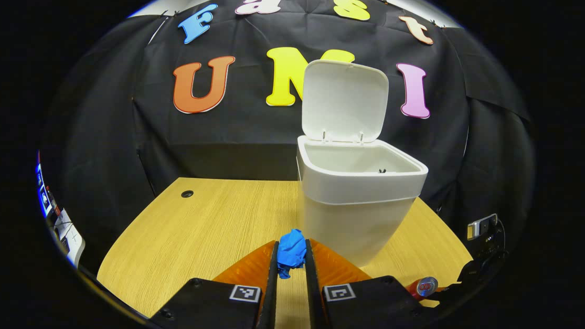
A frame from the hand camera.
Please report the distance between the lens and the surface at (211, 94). Approximately 21.5 inches.
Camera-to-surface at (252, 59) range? Approximately 20.3 inches.
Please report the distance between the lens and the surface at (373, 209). Approximately 7.8 inches.
